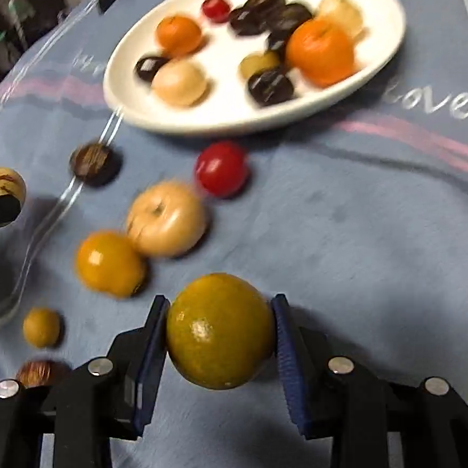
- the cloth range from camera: 143 millimetres
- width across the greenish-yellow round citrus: 38 millimetres
